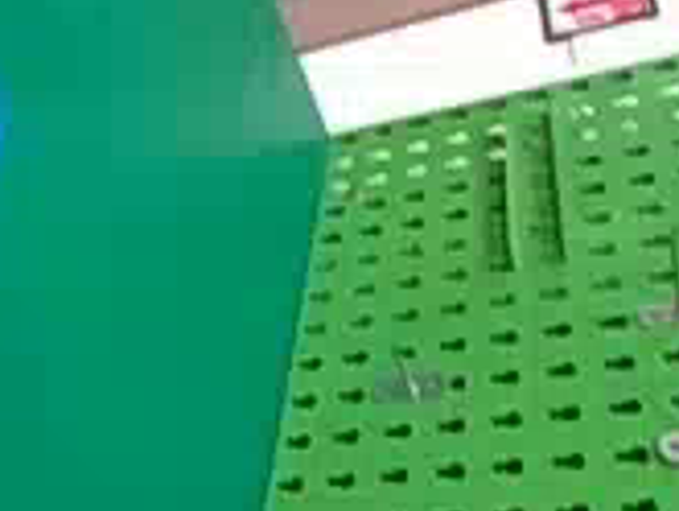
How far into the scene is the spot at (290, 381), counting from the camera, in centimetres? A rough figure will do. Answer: I'd estimate 91 centimetres.
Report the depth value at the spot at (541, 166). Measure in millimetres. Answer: 1041 millimetres, roughly.
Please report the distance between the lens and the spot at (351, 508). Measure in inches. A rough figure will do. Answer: About 30 inches from the camera.
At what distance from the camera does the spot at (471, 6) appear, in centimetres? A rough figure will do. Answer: The camera is 166 centimetres from the spot at (471, 6).
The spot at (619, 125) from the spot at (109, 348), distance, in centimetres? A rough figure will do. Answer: About 69 centimetres.
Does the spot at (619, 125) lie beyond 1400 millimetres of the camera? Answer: no
